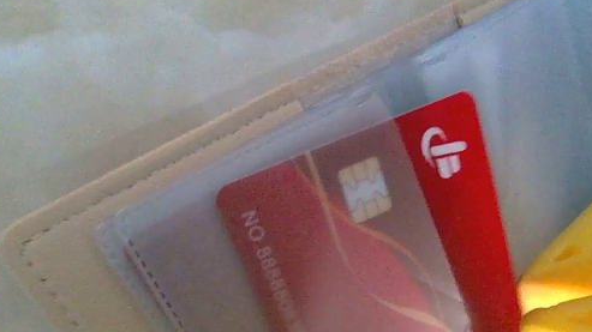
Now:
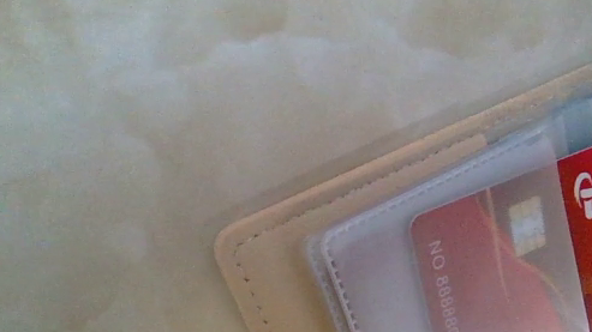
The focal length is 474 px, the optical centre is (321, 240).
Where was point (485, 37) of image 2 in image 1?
[294, 11]
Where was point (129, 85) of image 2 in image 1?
out of view
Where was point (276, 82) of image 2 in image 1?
[59, 83]
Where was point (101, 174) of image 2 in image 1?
out of view
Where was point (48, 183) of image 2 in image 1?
out of view
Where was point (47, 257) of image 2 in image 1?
out of view
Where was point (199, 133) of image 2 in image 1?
out of view
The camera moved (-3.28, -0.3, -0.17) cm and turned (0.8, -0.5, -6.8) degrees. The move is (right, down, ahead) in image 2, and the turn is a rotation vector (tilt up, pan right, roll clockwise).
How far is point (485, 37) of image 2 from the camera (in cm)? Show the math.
Match in image 1: (294, 11)
Lens distortion: small
With the camera's turn undone = (294, 11) rotated by (-0.8, 0.5, 6.8) degrees = (325, 18)
Disparity in x = 325 - 485 = -160 px
Pixels from centre = 325 - 321 = 4 px
Depth = (focal length * move right - pixels from centre * move ahead) / disparity = (474 * (-3.28) - 4 * (-0.17)) / (-160) = (-1554.72 - (-0.68)) / (-160) = -1554.04 / (-160) = 9.7 cm
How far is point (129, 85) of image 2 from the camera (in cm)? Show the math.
Match in image 1: out of view, so can't triangulate
Depth by eye ~ 7.3 cm
